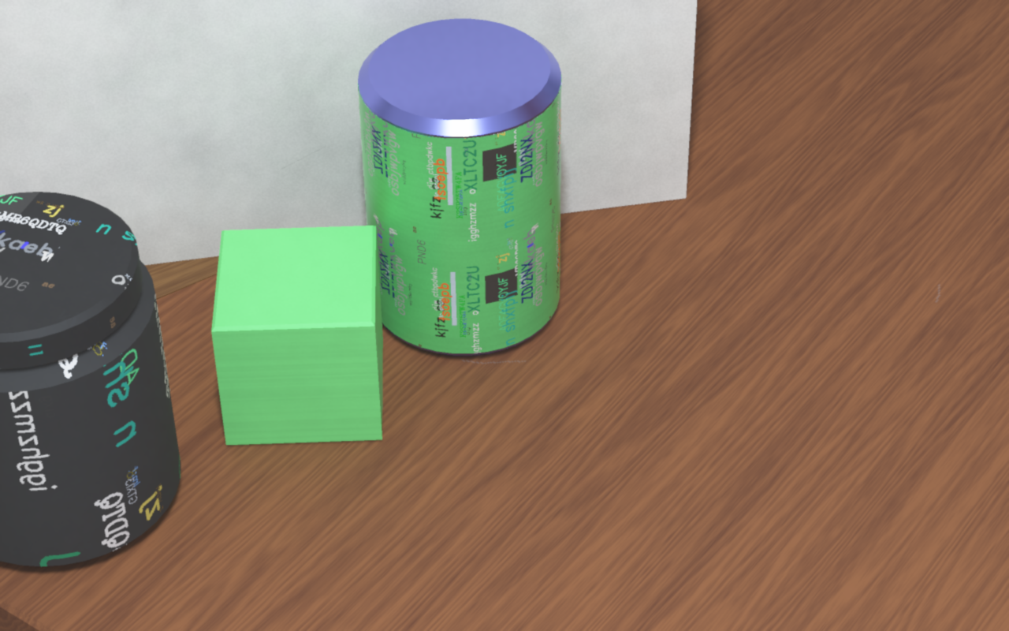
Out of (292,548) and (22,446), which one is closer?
(22,446)

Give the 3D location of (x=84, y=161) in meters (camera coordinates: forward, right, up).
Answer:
(0.828, -0.162, 0.060)

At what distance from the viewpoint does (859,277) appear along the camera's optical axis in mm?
856

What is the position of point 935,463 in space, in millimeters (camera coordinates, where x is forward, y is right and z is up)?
(774, 156, -53)

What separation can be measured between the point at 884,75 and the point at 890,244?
0.12m

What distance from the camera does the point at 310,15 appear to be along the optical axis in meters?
0.81

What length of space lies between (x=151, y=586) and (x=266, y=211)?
0.612ft

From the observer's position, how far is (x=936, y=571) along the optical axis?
73.4 cm

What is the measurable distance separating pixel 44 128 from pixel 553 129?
0.646 ft

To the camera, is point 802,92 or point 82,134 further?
point 802,92

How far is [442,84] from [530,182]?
0.155 ft

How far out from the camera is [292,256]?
778mm

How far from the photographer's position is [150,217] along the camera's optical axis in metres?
0.85

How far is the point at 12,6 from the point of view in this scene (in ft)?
2.56

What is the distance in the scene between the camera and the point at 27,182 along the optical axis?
82.9cm

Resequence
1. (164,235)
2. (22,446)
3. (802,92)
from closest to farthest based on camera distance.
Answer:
1. (22,446)
2. (164,235)
3. (802,92)

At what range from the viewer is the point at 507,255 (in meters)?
0.79
